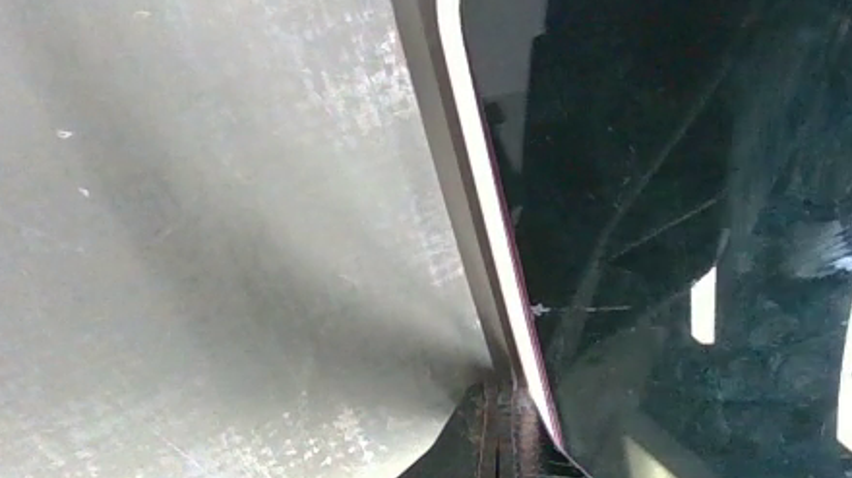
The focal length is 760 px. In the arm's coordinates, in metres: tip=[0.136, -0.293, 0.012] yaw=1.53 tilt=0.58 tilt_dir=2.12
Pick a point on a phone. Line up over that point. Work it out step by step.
Phone: pixel (758, 88)
Where the gripper would land: (494, 399)
Gap right in the picture ≈ 0.034 m
Gap up in the picture ≈ 0.062 m
Picture right, in the arm's axes = (cos(yaw), sin(yaw)) = (cos(1.53), sin(1.53)) = (0.041, 0.999)
Picture up, in the arm's axes = (-sin(yaw), cos(yaw)) = (-0.999, 0.041)
Move = gap right · picture right + gap up · picture up = 0.034 · (0.041, 0.999) + 0.062 · (-0.999, 0.041) = (-0.061, 0.037) m
New position = tip + move = (0.136, -0.293) + (-0.061, 0.037) = (0.075, -0.256) m
Length of the move = √((-0.061)² + 0.037²) = 0.071 m
Lined up to begin with (within 0.02 m)? 0.071 ≥ 0.02, so no
